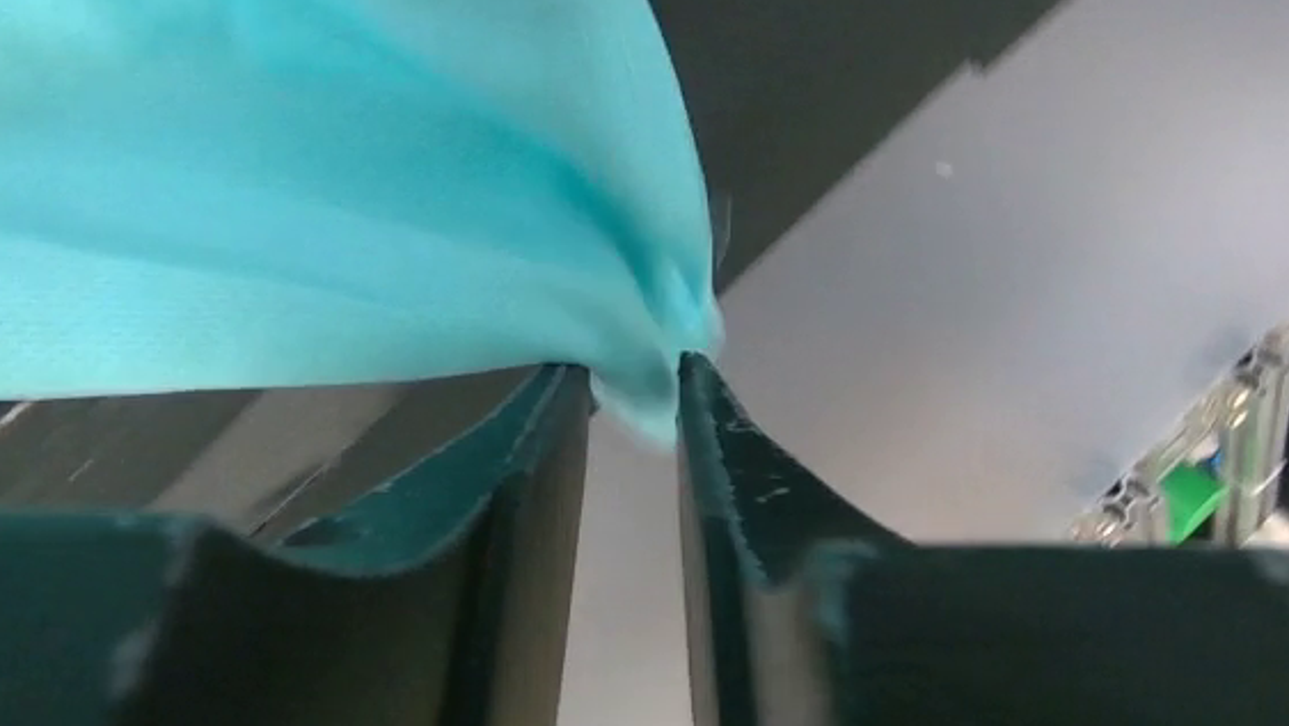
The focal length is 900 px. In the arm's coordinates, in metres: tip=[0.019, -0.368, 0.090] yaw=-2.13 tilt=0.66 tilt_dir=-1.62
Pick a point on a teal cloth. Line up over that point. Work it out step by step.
Teal cloth: pixel (312, 97)
Going straight down, the gripper lands at: (601, 337)
Error right in the image ≈ -0.030 m
Error up in the image ≈ 0.032 m
Image right, in the arm's axes = (cos(yaw), sin(yaw)) = (cos(-2.13), sin(-2.13)) = (-0.531, -0.848)
Image up, in the arm's axes = (-sin(yaw), cos(yaw)) = (0.848, -0.531)
Move = error right × image right + error up × image up = -0.030 × (-0.531, -0.848) + 0.032 × (0.848, -0.531) = (0.043, 0.008) m
Target = tip + move = (0.019, -0.368) + (0.043, 0.008) = (0.062, -0.360) m
Distance to move = √(0.043² + 0.008²) = 0.044 m
Lined up to begin with (within 0.02 m)? 0.044 ≥ 0.02, so no
